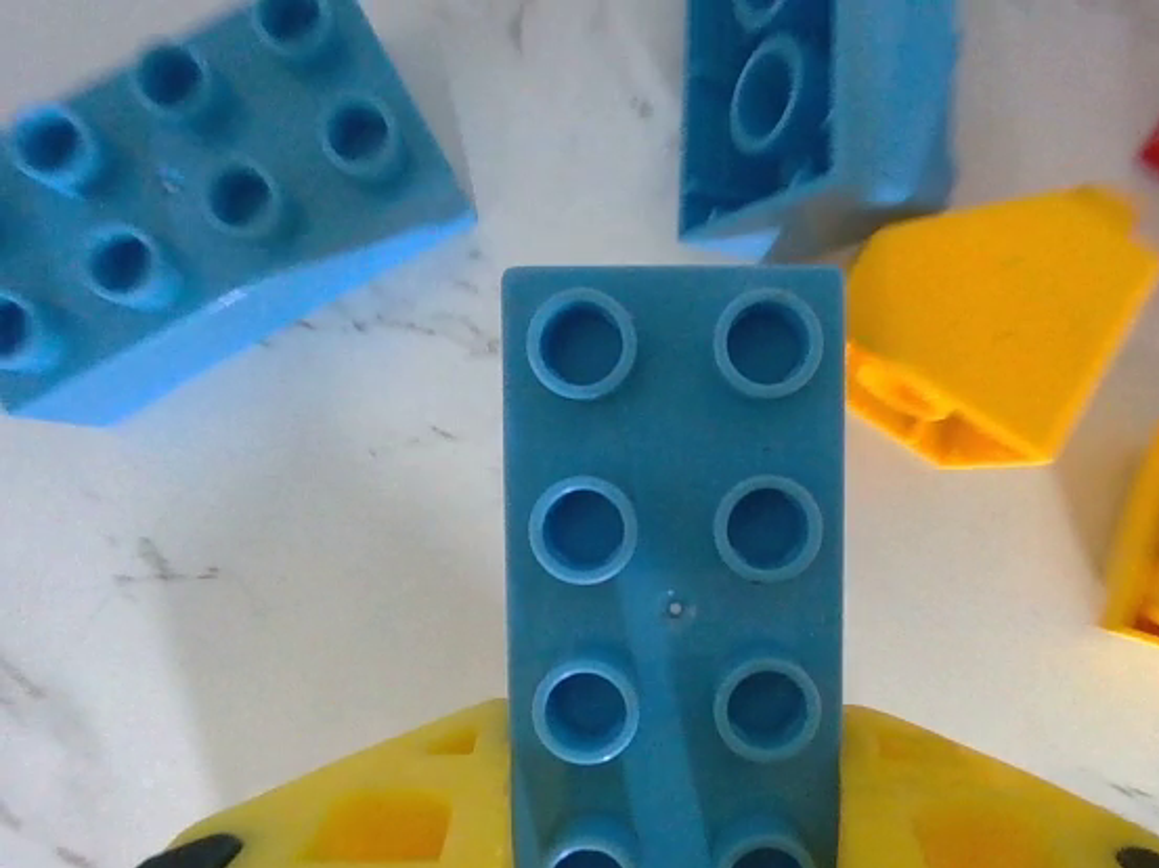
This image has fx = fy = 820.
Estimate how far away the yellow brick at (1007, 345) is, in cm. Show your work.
Actual size ≈ 3.1 cm
Opposite edges: (1007, 202), (1007, 464)
Apparent size = 464 - 202 = 262 px
Distance from the camera = focal length * actual size / apparent size = 820 * 3.1 / 262 = 9.7 cm
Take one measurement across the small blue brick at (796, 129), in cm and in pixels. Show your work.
Actual size ≈ 3.5 cm
Opposite edges: (684, 129), (950, 129)
Apparent size = 950 - 684 = 266 px
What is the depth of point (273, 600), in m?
0.121
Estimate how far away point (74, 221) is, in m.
0.098
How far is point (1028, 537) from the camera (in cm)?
12.7
